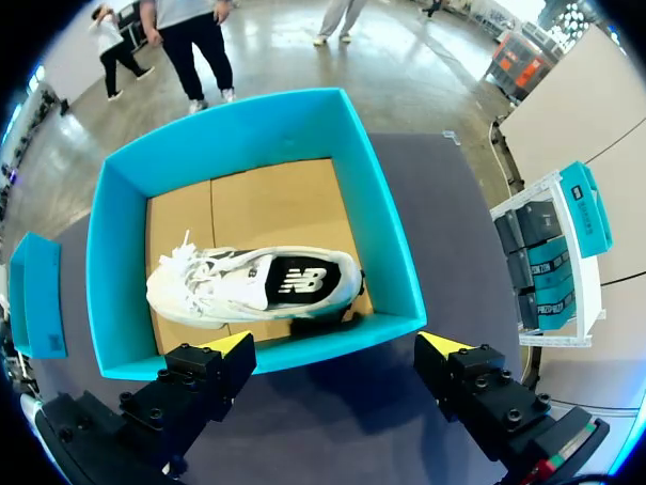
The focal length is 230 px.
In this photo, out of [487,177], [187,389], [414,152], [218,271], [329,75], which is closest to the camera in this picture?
[187,389]

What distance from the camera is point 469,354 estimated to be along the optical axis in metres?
0.072

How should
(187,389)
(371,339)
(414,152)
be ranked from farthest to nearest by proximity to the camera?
1. (414,152)
2. (371,339)
3. (187,389)

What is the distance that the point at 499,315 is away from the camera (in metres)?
0.323

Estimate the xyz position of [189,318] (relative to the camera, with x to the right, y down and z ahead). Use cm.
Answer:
(-16.2, 8.9, 22.5)

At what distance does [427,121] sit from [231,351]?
197.9 centimetres

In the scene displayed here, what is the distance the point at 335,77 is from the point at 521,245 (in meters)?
1.861

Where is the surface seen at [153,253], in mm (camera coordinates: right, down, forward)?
(-289, 14, 302)

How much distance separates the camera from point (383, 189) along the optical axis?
209 mm

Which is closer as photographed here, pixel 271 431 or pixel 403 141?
pixel 271 431

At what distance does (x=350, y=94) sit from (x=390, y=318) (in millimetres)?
1805

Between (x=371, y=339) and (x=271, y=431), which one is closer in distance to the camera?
(x=371, y=339)

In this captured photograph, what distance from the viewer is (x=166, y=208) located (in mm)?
324

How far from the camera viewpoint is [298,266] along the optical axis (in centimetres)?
23.1

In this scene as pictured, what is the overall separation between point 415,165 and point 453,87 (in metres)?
2.475

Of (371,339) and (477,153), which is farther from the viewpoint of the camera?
(477,153)

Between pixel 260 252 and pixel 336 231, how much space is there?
15.0cm

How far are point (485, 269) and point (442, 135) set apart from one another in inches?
12.53

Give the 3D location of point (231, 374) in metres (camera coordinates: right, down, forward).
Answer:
(-0.040, 0.056, 0.079)

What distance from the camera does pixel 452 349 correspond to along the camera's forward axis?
7.8cm

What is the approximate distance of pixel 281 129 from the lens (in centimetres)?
29.0

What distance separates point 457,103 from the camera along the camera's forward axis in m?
1.670

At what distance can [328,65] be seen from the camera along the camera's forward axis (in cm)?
161.5
